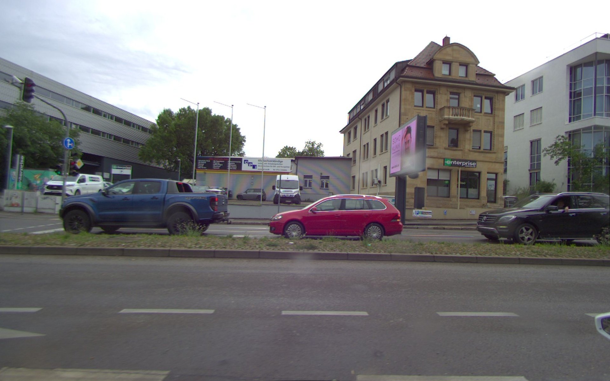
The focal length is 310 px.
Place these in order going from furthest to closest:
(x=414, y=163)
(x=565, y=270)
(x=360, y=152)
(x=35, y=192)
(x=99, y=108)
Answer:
1. (x=99, y=108)
2. (x=360, y=152)
3. (x=35, y=192)
4. (x=414, y=163)
5. (x=565, y=270)

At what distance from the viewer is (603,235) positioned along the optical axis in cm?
859

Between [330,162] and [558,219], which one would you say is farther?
[330,162]

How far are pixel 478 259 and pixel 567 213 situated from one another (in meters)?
5.76

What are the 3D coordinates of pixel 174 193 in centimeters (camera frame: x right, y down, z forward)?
(-423, 3, 998)

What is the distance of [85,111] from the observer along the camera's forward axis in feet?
175

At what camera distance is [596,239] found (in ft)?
28.7

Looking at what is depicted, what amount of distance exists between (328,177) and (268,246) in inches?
1423

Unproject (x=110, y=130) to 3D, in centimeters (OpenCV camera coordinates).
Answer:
(-3730, -1130, 5935)

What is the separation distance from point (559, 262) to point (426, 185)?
68.8ft

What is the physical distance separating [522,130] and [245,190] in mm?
33753

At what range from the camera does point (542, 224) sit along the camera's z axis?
1033cm

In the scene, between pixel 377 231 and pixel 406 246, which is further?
pixel 377 231

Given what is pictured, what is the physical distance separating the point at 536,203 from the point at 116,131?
223ft

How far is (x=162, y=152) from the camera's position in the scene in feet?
190

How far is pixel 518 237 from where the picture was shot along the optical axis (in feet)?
33.7

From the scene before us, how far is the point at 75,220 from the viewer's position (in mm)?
9828

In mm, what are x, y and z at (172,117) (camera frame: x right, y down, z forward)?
(-26418, -14201, 61479)

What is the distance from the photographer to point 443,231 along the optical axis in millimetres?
13574

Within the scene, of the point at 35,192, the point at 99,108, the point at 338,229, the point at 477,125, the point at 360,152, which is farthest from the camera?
the point at 99,108

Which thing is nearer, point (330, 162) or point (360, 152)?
point (360, 152)

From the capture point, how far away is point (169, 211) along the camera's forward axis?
10220 millimetres

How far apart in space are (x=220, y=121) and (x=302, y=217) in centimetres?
5697
